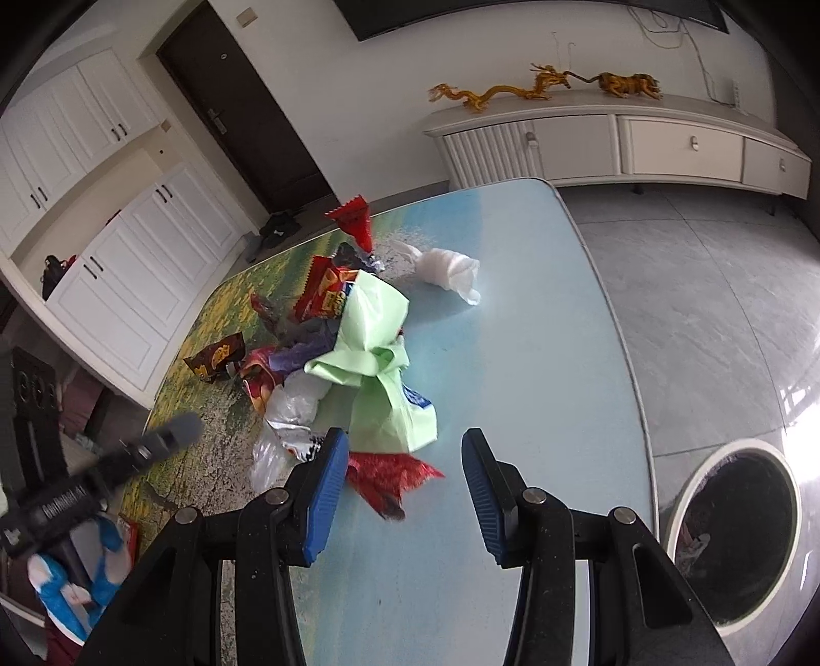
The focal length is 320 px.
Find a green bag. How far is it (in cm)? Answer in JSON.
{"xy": [380, 359], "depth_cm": 17.1}
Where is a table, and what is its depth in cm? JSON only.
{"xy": [537, 359], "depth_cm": 18.3}
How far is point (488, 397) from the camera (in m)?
0.183
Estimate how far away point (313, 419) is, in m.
0.229
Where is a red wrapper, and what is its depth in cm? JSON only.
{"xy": [389, 476], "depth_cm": 15.4}
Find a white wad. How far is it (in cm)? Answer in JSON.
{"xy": [448, 269], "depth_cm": 22.3}
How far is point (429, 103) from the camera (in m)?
0.929
